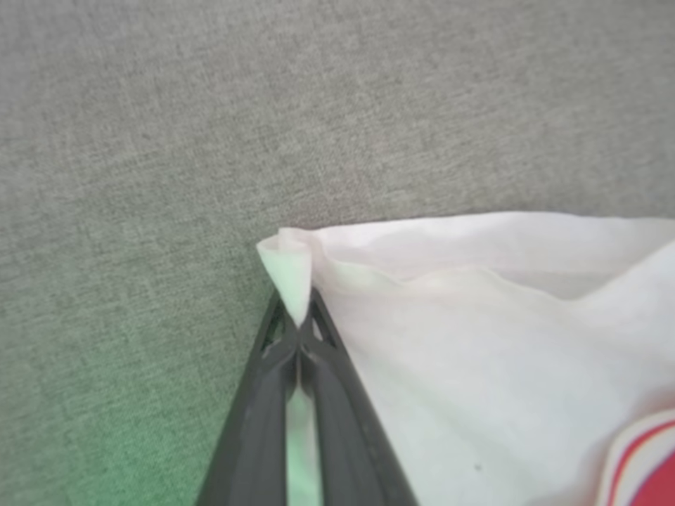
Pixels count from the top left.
Prompt: Straight-line distance, the point at (525,134) to the point at (169,88)?
a: 3 centimetres b: 8 centimetres c: 12 centimetres d: 5 centimetres
Response: c

Prompt: Tell me the distance from the viewpoint to the point at (433,198).
a: 12 centimetres b: 18 centimetres
Response: a

Prompt: Distance of the point at (525,134) from the lens?
a: 12 centimetres b: 18 centimetres
Response: a

Prompt: What depth would a depth sensor at the camera report for the point at (169,88)?
a: 10 centimetres b: 6 centimetres
Response: a

Prompt: distance from camera to the point at (278,80)?
a: 19 centimetres b: 11 centimetres
Response: b

